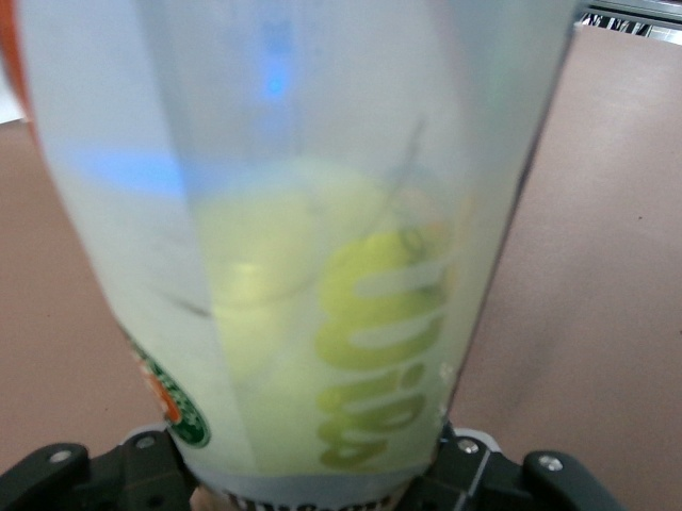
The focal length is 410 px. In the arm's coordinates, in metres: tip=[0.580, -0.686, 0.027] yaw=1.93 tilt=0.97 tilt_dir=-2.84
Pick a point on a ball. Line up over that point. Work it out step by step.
Ball: pixel (308, 319)
Where the gripper would land: (316, 449)
Error right in the picture ≈ -0.004 m
Error up in the picture ≈ -0.037 m, ignoring height (the point only appears above the landing spot because of the viewpoint)
Picture right, in the arm's axes = (cos(yaw), sin(yaw)) = (cos(1.93), sin(1.93)) = (-0.352, 0.936)
Picture up, in the arm's axes = (-sin(yaw), cos(yaw)) = (-0.936, -0.352)
Move = error right × picture right + error up × picture up = -0.004 × (-0.352, 0.936) + (-0.037) × (-0.936, -0.352) = (0.036, 0.009) m
New position = tip + move = (0.580, -0.686) + (0.036, 0.009) = (0.616, -0.677) m
Distance to move = √(0.036² + 0.009²) = 0.037 m
Lined up to begin with (within 0.02 m)? 0.037 ≥ 0.02, so no
